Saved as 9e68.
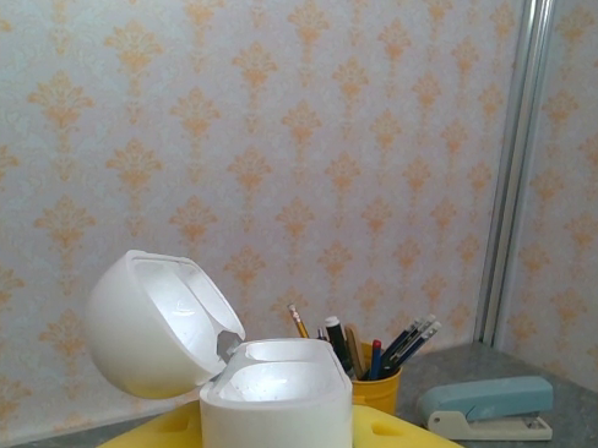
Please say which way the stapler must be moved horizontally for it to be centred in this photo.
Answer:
left
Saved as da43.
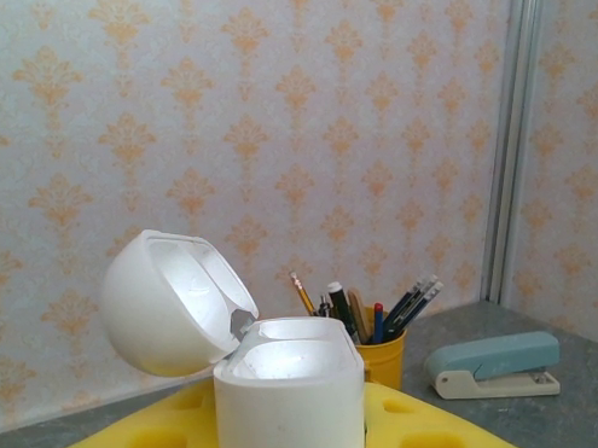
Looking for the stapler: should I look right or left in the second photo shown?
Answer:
right
